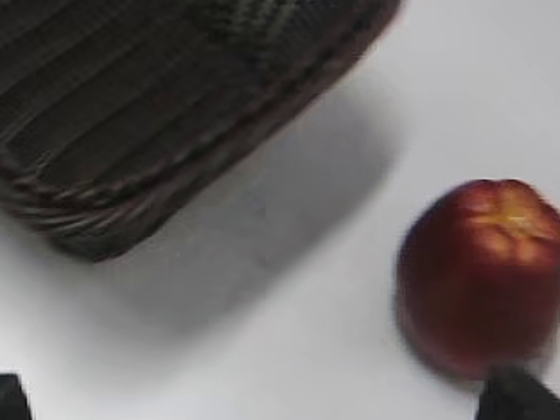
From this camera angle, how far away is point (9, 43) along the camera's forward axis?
15.61 inches

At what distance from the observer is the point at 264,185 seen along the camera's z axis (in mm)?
396

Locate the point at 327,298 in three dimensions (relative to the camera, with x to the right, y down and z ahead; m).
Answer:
(0.020, 0.038, 0.373)

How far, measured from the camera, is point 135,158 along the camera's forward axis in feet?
1.234

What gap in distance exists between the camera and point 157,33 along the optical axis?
0.410 meters

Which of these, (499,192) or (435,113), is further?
(435,113)

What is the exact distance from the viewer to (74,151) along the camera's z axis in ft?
1.228

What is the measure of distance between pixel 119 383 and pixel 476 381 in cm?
14.6

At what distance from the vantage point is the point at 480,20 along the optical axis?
45.7cm

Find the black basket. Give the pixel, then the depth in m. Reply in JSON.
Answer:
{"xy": [106, 26], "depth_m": 0.408}

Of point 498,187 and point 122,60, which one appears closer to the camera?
point 498,187

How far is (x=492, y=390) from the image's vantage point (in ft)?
0.366

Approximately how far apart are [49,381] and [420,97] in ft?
0.714

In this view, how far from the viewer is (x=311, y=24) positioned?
1.211ft

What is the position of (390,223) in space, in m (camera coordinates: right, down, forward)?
(0.049, 0.006, 0.394)

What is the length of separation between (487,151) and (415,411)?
134mm

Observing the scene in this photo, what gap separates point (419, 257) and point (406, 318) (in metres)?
0.034
